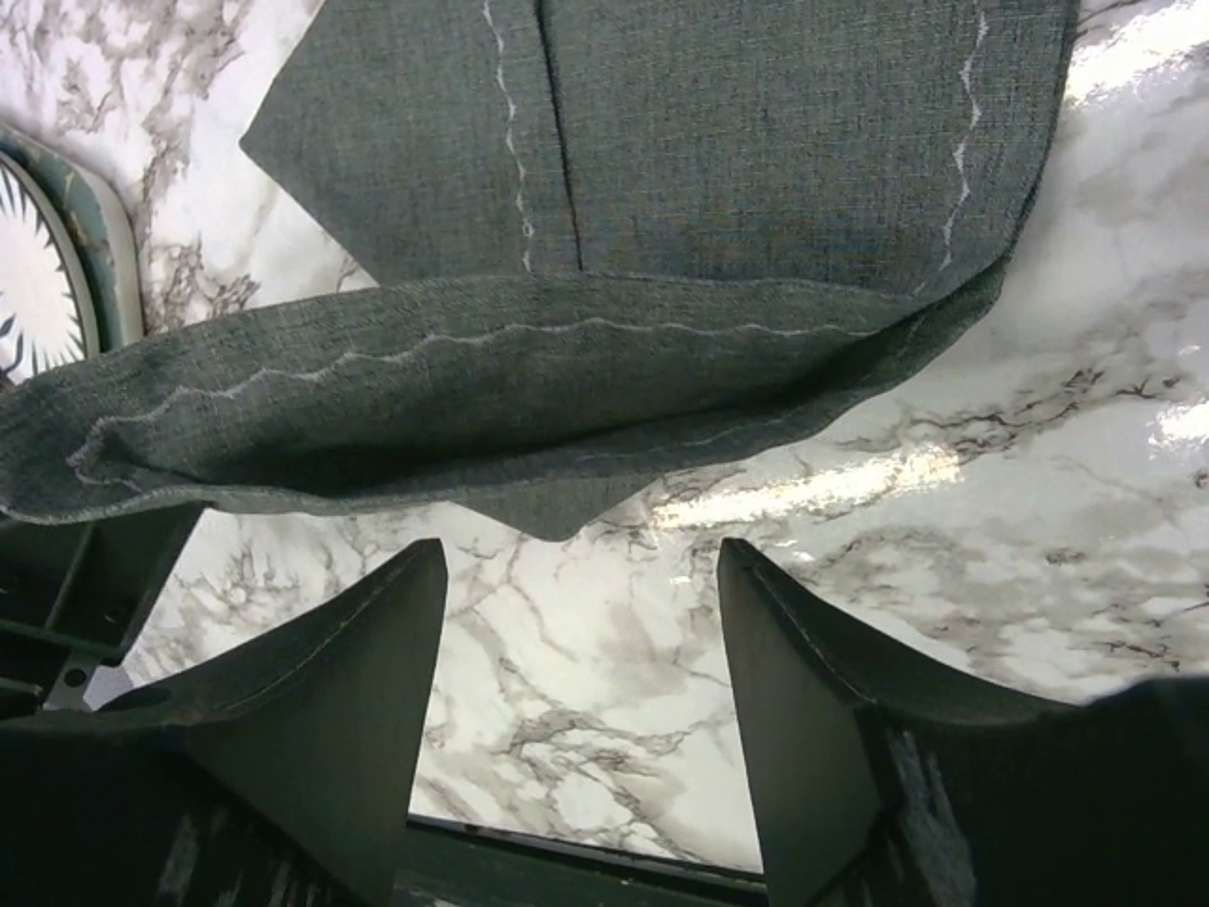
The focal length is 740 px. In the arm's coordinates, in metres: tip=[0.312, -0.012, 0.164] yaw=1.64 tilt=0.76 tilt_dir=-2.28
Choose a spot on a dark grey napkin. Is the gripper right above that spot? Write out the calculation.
Dark grey napkin: at (656, 231)
Going straight down, the gripper lands at: (778, 419)
Error right in the image ≈ -0.068 m
Error up in the image ≈ 0.051 m
Image right, in the arm's axes = (cos(yaw), sin(yaw)) = (cos(1.64), sin(1.64)) = (-0.069, 0.998)
Image up, in the arm's axes = (-sin(yaw), cos(yaw)) = (-0.998, -0.069)
Move = error right * image right + error up * image up = -0.068 * (-0.069, 0.998) + 0.051 * (-0.998, -0.069) = (-0.046, -0.071) m
New position = tip + move = (0.312, -0.012) + (-0.046, -0.071) = (0.266, -0.083) m
Length of the move = sqrt((-0.046)^2 + (-0.071)^2) = 0.085 m
Lined up (within 0.02 m)? 0.085 >= 0.02, so no
